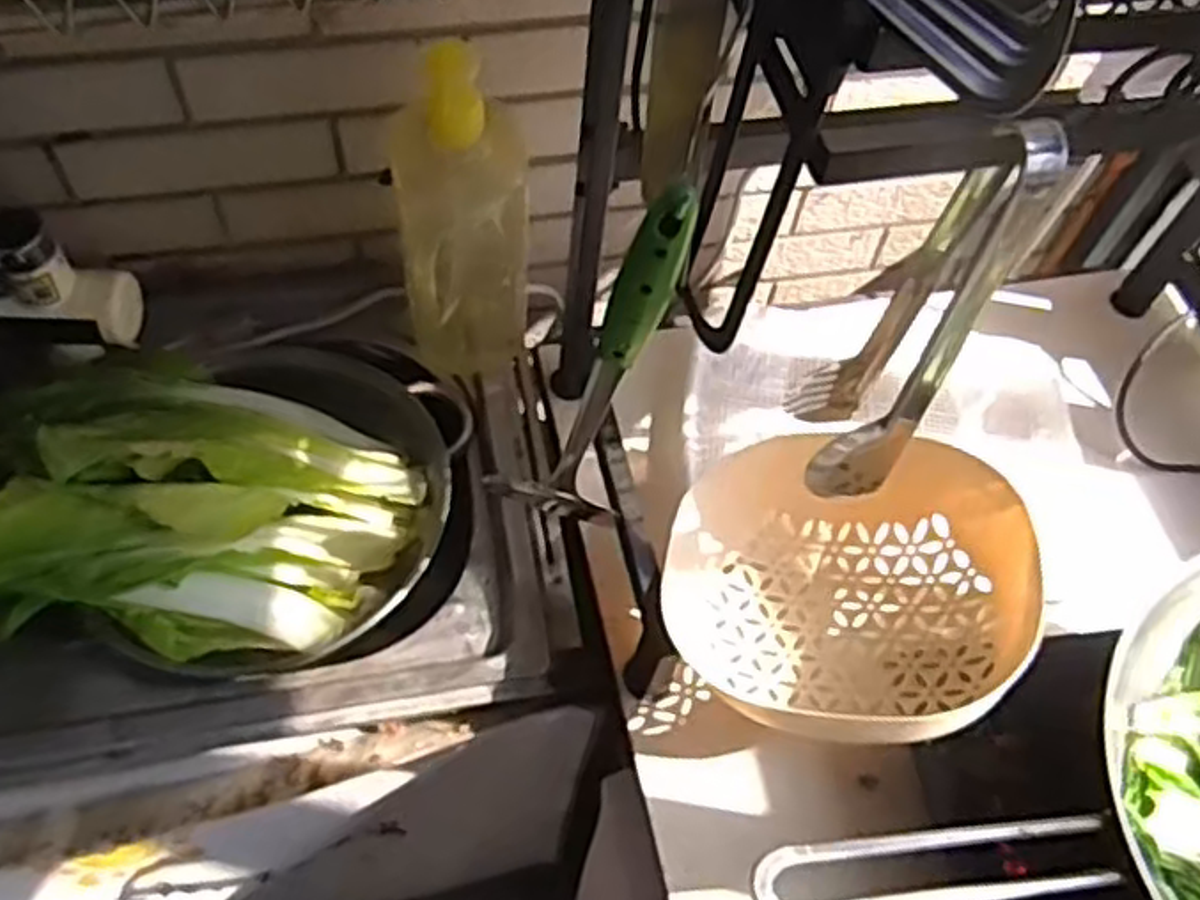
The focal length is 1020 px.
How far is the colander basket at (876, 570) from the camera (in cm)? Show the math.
Endpoints: (660, 589), (1044, 589)
True size ≈ 25.4 cm
Size in the image = 1044 - 660 = 384 px
Depth = focal length * true size / size in the image = 1020 * 25.4 / 384 = 67.5 cm
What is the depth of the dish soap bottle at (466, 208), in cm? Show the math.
Endpoints: (459, 40), (457, 378)
True size ≈ 24.3 cm
Size in the image = sqrt((459 - 457)^2 + (378 - 40)^2) = 338 px
Depth = focal length * true size / size in the image = 1020 * 24.3 / 338 = 73.3 cm
